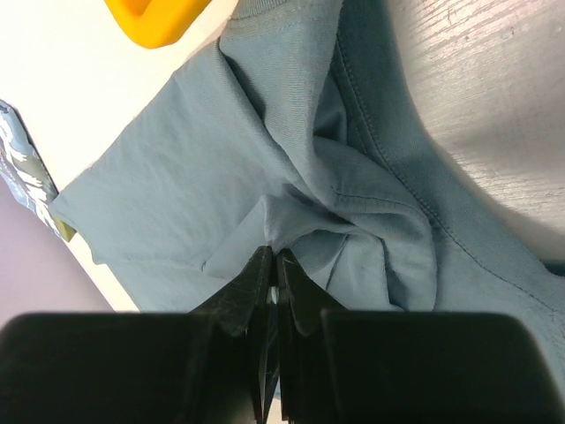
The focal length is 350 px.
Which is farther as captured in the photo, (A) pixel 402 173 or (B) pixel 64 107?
(B) pixel 64 107

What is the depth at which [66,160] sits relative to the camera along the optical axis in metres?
0.475

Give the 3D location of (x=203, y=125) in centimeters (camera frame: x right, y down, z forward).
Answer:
(-4.7, -5.1, 21.1)

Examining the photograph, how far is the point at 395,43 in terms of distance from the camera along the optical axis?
0.134 metres

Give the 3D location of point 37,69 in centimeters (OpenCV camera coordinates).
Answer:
(-26.7, -15.5, 37.7)

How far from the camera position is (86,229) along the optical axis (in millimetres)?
534

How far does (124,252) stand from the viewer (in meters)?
0.488

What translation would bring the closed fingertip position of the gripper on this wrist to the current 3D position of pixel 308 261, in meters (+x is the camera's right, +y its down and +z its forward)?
(0.018, 0.008, 0.036)

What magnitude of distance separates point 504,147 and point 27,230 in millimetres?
930

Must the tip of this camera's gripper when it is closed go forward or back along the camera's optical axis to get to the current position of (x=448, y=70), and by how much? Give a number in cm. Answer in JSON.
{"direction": "back", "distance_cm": 2.2}

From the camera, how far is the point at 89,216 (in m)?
0.492

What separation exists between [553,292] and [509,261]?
0.019 meters

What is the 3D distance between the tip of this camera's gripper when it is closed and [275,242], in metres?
0.006

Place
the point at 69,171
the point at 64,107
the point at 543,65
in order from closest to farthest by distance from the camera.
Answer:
the point at 543,65, the point at 64,107, the point at 69,171

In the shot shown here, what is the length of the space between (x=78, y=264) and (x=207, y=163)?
0.767m

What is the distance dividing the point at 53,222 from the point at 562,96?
67.4cm

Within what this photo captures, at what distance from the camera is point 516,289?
15.3cm

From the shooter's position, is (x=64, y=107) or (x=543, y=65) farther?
(x=64, y=107)

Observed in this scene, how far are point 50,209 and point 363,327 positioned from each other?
2.276 ft

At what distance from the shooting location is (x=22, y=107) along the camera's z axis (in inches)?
18.84

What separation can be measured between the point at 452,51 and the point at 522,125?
1.42 inches

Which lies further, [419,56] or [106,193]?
[106,193]

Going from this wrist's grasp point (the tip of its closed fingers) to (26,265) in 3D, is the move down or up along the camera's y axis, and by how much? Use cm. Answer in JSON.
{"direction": "down", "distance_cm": 10.5}

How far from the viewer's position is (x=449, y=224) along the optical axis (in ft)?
0.518

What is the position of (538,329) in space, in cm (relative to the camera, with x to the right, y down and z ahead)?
(11.7, 5.4, 15.6)

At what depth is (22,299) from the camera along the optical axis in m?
0.766

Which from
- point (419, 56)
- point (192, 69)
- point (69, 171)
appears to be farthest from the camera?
point (69, 171)
